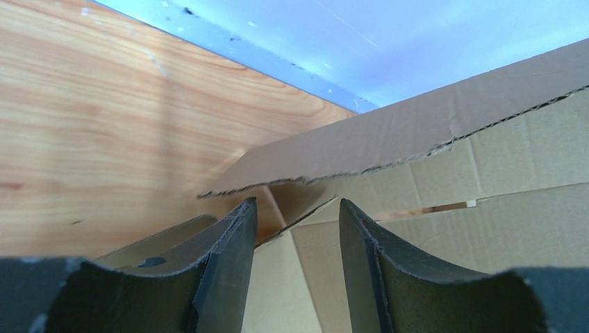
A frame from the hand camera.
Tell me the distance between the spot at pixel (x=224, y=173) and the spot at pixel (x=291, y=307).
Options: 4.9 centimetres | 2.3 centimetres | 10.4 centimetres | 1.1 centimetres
10.4 centimetres
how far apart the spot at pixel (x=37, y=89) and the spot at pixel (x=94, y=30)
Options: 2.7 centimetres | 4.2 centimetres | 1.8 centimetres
4.2 centimetres
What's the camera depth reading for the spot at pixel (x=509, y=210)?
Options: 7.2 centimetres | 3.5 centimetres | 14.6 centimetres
14.6 centimetres
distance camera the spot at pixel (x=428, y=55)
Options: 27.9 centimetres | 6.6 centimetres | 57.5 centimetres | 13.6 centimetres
27.9 centimetres
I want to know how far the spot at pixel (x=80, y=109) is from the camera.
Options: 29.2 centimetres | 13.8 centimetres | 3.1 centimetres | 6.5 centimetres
13.8 centimetres
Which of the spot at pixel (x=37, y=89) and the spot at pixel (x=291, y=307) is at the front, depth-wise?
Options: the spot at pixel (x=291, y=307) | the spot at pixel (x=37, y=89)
the spot at pixel (x=37, y=89)
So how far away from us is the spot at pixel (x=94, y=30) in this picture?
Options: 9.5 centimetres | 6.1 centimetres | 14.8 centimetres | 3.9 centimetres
14.8 centimetres
